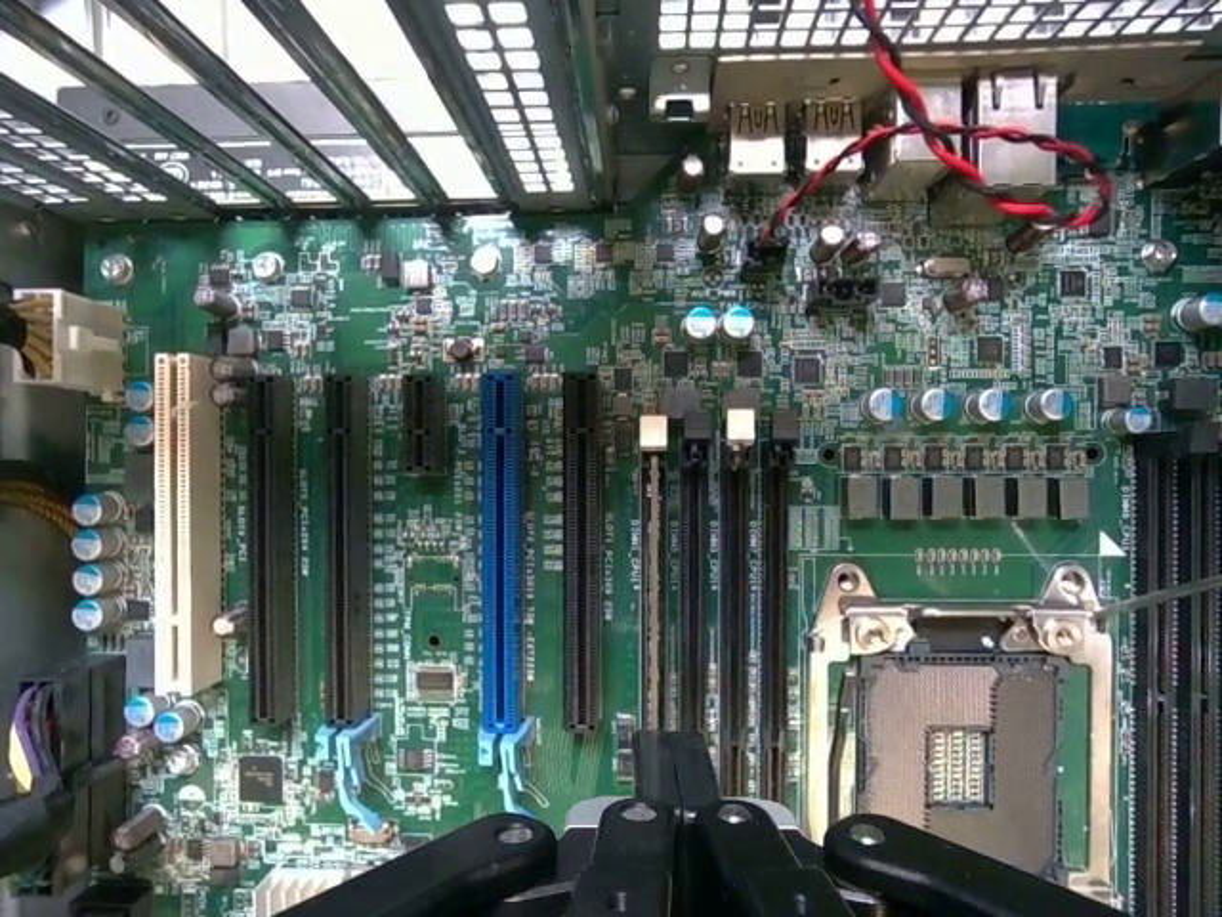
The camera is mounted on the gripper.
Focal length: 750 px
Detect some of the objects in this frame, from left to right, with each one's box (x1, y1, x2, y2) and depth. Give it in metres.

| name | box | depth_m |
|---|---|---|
| white power connector | [13, 288, 128, 401] | 0.184 |
| green motherboard | [84, 176, 1222, 915] | 0.190 |

